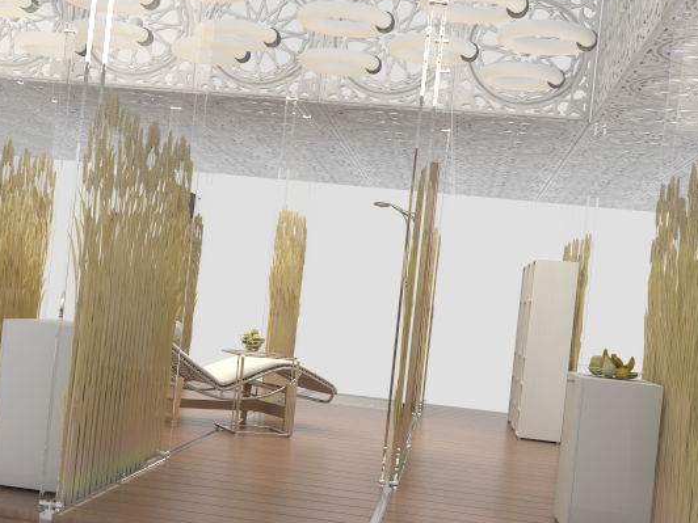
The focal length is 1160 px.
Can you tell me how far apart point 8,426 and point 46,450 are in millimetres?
450

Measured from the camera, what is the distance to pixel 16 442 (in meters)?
4.89

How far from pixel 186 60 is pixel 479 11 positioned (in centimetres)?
302

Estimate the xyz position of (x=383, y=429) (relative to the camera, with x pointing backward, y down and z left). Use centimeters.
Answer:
(-914, 132, -27)

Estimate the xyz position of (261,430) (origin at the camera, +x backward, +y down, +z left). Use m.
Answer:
(-8.12, 1.19, 0.61)

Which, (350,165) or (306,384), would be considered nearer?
(306,384)

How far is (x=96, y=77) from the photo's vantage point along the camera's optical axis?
4.69 m

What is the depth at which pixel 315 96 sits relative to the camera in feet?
35.9

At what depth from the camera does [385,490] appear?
19.9 ft

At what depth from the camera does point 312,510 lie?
5.24 metres

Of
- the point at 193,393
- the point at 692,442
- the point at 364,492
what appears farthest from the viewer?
the point at 193,393

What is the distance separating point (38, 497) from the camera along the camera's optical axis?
15.7 ft

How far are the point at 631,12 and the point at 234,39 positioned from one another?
3.26 meters

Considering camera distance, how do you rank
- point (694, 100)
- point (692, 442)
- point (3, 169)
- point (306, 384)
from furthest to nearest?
point (306, 384), point (3, 169), point (694, 100), point (692, 442)

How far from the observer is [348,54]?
997 cm

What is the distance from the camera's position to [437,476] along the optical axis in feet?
22.4

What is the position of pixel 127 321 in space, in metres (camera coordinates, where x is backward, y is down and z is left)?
(-5.24, 0.27, 1.01)

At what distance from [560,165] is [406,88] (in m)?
3.42

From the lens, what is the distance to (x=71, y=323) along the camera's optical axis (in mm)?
4664

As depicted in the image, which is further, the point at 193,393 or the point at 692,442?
the point at 193,393

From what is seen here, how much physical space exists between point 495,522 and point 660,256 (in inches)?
60.1

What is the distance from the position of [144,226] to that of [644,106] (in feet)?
18.2

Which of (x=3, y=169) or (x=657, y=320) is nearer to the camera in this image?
(x=657, y=320)
